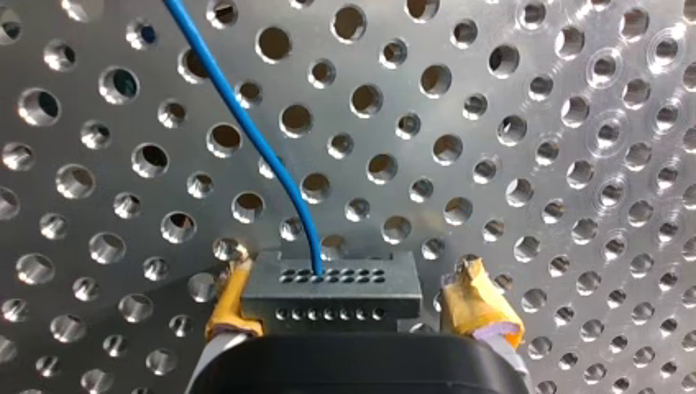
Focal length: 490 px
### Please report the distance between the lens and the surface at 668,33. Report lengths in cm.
That's 14 centimeters.

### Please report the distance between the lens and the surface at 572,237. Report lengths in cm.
That's 16 centimeters.

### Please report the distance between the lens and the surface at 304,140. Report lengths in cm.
That's 14 centimeters.

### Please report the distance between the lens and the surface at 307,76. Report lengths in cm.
That's 13 centimeters.

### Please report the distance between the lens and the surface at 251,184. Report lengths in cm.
That's 14 centimeters.

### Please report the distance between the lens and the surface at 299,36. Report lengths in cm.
That's 13 centimeters.

